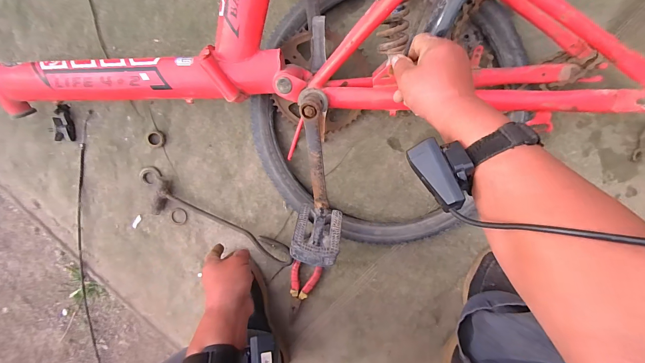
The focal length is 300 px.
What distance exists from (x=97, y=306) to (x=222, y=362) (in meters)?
0.52

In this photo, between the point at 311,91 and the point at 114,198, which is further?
the point at 114,198

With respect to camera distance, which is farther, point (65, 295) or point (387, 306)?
point (65, 295)

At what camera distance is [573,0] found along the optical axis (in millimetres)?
503

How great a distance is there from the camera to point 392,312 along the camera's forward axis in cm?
59.1

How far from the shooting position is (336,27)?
0.53 m

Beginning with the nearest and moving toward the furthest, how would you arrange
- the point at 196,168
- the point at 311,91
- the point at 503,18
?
the point at 311,91, the point at 503,18, the point at 196,168

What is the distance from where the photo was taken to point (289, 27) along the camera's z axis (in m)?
0.50

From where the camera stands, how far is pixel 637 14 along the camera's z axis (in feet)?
1.65

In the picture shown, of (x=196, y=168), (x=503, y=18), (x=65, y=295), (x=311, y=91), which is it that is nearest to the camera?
(x=311, y=91)

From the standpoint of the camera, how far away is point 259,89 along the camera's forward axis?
1.510 feet

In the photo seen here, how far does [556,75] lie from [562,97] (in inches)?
5.27

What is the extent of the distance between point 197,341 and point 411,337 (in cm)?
42.0

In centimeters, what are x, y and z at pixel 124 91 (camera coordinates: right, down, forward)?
(-31.3, -14.1, 46.9)

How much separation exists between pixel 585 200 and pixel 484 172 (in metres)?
0.07

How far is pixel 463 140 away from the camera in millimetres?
283

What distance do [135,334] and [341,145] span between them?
62.2 centimetres

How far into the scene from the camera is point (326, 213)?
47.1cm

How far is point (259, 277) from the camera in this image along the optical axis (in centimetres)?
59.0

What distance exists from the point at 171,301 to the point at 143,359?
0.18 meters

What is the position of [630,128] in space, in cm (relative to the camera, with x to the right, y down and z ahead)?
(52.5, -9.0, 50.6)

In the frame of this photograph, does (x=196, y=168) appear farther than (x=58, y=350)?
No

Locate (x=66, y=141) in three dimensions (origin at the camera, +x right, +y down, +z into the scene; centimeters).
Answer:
(-48.8, -7.7, 56.7)
